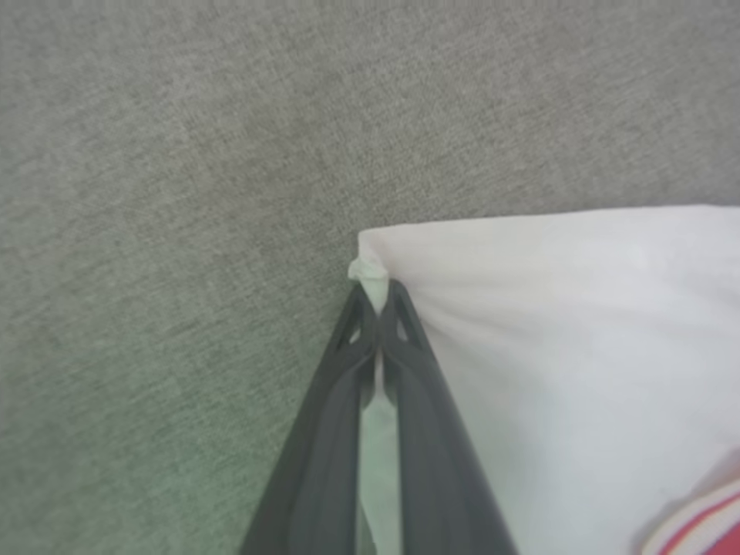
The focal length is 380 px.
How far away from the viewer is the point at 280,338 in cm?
9.7

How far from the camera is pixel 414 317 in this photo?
0.290ft

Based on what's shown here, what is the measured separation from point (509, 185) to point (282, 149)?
60 millimetres

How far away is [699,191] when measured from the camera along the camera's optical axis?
0.099 metres

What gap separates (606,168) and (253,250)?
97mm

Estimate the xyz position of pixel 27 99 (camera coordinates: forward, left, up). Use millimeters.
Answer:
(96, 88, 46)

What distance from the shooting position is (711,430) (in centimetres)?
9.8

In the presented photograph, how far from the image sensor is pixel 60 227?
96 mm

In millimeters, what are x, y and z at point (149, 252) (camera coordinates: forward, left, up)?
(96, 54, 6)

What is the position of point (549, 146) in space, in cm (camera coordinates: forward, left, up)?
(9.7, -4.8, 3.6)

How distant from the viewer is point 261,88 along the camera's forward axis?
0.315 feet

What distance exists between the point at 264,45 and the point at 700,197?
0.127m

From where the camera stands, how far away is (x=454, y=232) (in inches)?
3.82

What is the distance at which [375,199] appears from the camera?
97 mm

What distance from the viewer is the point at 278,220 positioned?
0.316 ft

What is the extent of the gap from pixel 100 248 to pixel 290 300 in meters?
0.048

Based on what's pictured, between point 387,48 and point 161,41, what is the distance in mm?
58

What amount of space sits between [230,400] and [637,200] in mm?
121
